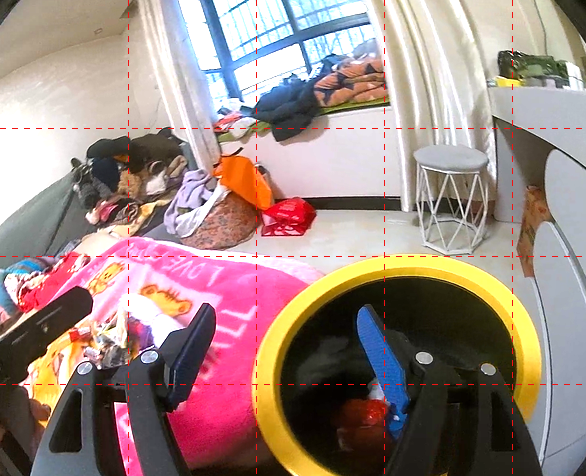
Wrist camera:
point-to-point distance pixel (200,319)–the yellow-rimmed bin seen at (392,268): 24 cm
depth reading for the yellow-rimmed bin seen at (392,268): 27 cm
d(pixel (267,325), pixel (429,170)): 90 cm
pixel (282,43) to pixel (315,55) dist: 36 cm
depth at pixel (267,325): 28 cm
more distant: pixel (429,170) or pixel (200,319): Pixel (429,170)
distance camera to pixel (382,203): 144 cm
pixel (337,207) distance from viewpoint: 163 cm
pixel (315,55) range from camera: 169 cm
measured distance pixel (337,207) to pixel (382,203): 32 cm
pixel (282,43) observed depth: 172 cm
